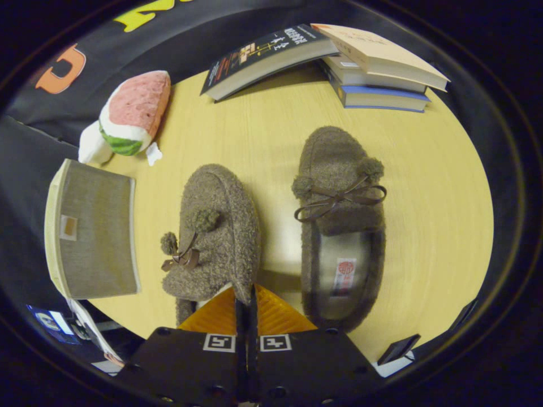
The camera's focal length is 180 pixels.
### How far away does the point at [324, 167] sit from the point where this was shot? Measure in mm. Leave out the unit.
156

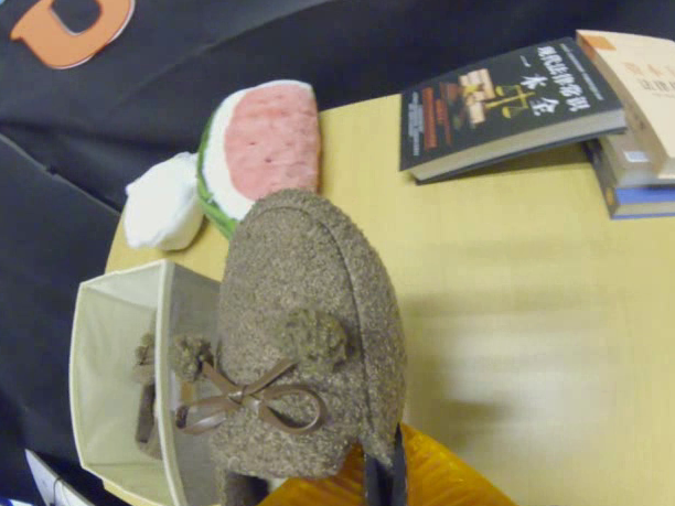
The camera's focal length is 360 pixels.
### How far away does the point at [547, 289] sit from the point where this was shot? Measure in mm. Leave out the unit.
312

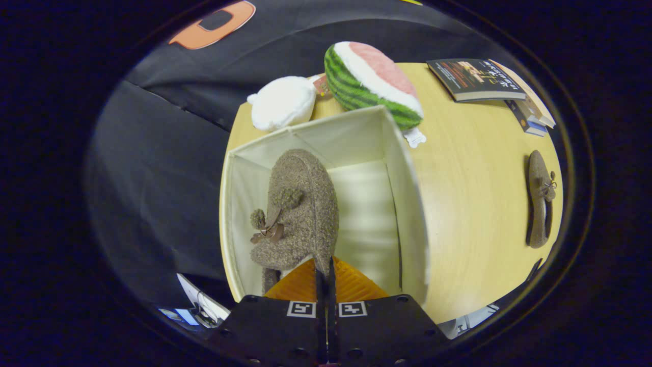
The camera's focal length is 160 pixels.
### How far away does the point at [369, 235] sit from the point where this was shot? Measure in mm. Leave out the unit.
259

